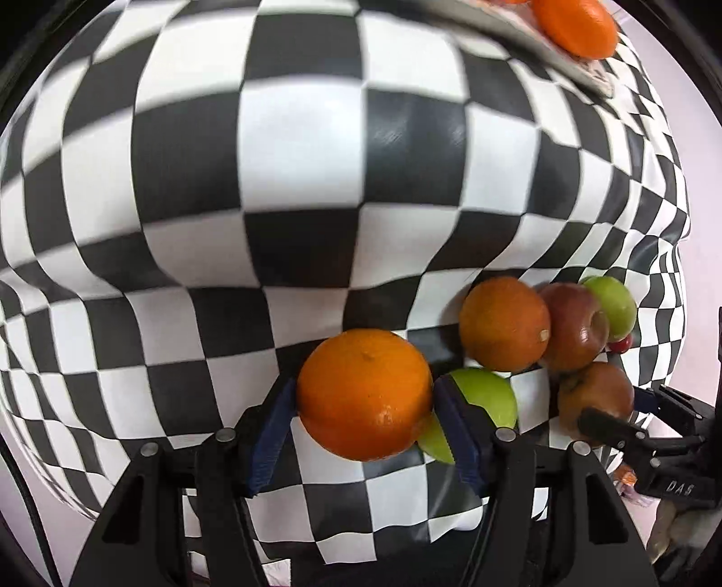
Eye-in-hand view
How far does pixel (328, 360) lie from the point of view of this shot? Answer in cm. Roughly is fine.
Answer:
The depth of pixel (328, 360) is 11cm.
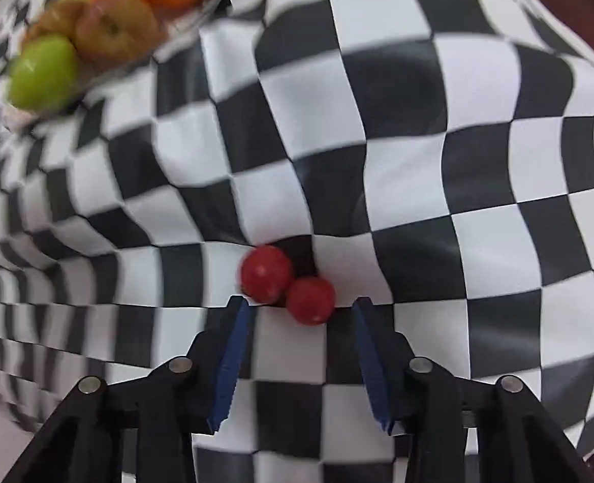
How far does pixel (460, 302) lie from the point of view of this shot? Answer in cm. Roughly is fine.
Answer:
The depth of pixel (460, 302) is 13cm.
